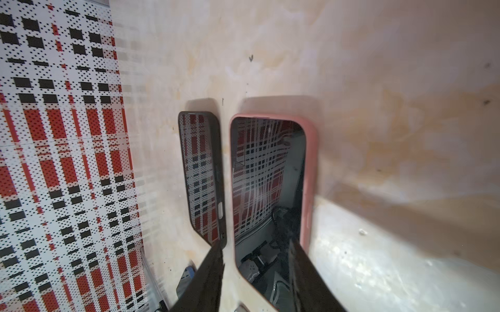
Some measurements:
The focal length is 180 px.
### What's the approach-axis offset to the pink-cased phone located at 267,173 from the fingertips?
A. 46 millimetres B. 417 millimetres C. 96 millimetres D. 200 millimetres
A

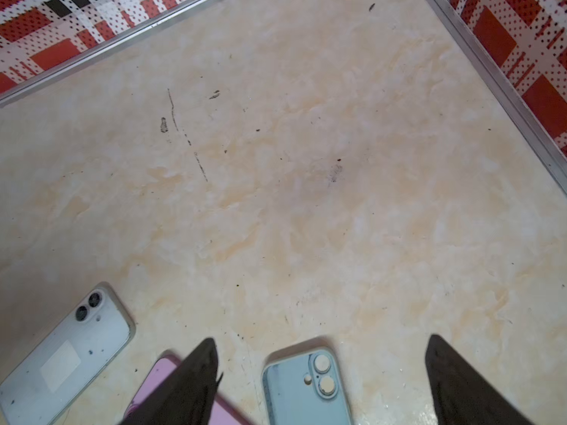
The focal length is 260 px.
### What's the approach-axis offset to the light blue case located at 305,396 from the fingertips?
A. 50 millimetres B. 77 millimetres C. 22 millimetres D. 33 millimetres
B

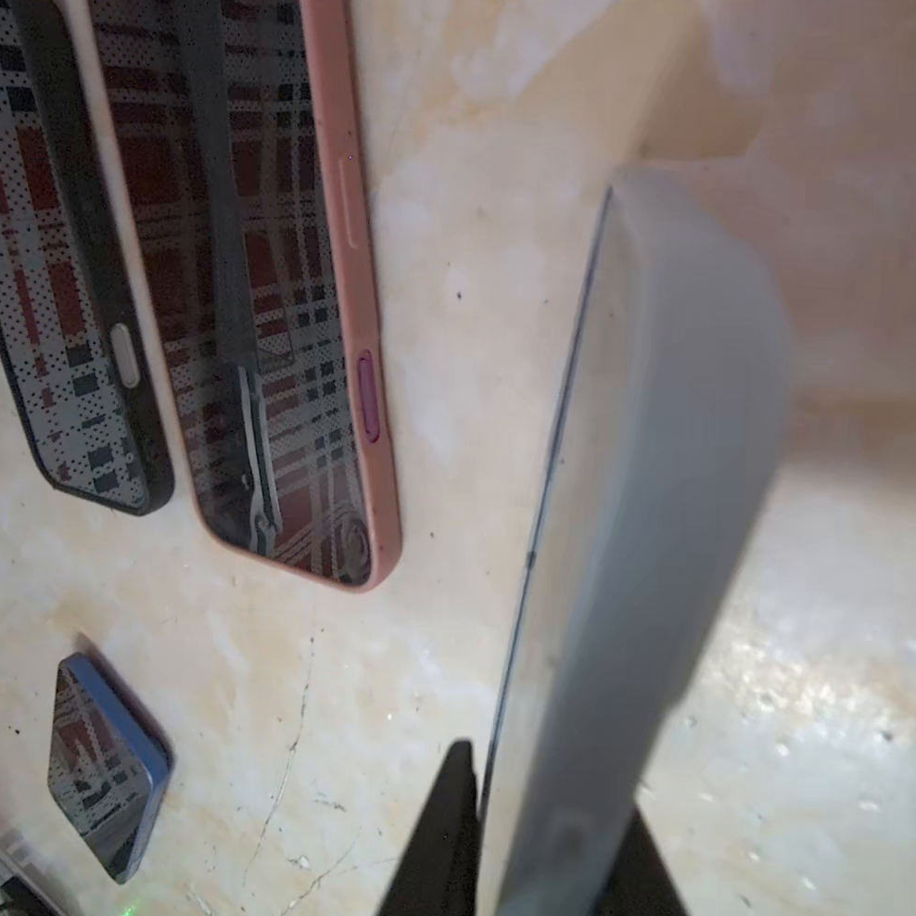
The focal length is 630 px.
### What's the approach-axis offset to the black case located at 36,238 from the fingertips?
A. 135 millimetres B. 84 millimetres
A

